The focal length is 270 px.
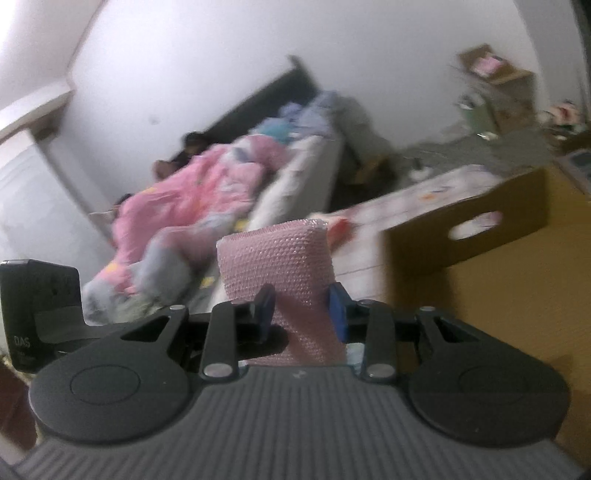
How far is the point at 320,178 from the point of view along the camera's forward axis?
1244mm

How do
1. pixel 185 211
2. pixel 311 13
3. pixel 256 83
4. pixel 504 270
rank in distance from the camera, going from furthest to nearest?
pixel 256 83 → pixel 311 13 → pixel 185 211 → pixel 504 270

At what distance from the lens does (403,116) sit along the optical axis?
170.2 centimetres

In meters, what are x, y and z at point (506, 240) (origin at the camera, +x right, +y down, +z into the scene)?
(0.317, 0.019, 0.342)

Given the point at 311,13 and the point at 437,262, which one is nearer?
the point at 437,262

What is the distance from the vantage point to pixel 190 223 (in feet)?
3.924

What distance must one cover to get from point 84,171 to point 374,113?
3.679m

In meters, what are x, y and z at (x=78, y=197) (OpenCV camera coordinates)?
(-2.917, -0.398, 2.687)

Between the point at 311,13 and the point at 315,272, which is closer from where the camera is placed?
the point at 315,272

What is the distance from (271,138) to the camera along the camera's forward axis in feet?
4.010

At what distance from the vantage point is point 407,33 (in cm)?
132.9

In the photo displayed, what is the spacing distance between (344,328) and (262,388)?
4.3 centimetres

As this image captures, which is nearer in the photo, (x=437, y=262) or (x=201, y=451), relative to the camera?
(x=201, y=451)

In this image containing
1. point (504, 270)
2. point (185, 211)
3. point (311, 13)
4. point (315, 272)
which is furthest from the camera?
point (311, 13)

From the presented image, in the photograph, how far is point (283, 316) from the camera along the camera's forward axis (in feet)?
0.415

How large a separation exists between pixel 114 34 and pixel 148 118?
102.2cm

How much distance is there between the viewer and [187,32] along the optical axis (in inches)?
64.01

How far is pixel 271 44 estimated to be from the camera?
1603 mm

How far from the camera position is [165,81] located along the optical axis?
1.938 metres

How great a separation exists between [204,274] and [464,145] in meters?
1.564

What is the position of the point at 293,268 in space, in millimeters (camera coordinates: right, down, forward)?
(-4, 18, 124)

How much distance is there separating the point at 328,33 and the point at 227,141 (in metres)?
1.123

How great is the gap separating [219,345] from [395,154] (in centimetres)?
191.9
